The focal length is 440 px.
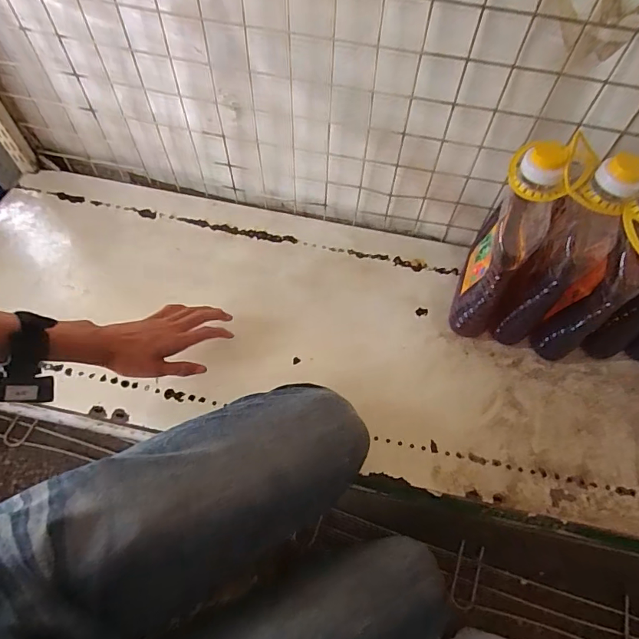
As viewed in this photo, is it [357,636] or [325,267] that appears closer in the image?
[357,636]

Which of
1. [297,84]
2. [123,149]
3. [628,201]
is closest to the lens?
[628,201]

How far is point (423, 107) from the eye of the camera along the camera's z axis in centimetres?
57.8

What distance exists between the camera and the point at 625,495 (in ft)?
1.801

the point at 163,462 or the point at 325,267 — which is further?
the point at 325,267

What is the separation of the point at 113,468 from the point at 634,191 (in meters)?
0.599

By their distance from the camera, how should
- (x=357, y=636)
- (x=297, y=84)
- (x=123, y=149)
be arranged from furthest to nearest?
1. (x=123, y=149)
2. (x=297, y=84)
3. (x=357, y=636)

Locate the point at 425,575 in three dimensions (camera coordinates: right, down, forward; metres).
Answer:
(0.111, 0.269, 0.450)

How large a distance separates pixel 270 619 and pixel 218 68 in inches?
26.26

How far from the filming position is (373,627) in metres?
0.396

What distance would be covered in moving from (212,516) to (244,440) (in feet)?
0.232

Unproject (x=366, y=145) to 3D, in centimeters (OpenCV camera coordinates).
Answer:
(6.9, -25.5, 64.9)

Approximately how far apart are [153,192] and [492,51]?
1.934ft

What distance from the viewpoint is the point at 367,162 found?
2.207 ft

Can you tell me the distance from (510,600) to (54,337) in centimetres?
71.9

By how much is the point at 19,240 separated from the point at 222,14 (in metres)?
0.493

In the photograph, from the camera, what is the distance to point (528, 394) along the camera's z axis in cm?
62.4

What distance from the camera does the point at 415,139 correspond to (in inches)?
24.40

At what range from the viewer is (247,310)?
67.0 centimetres

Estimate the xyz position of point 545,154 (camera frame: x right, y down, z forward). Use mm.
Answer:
(247, -180, 478)

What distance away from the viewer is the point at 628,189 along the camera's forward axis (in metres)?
0.474

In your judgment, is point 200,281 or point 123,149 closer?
point 200,281

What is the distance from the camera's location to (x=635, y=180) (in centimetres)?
46.7
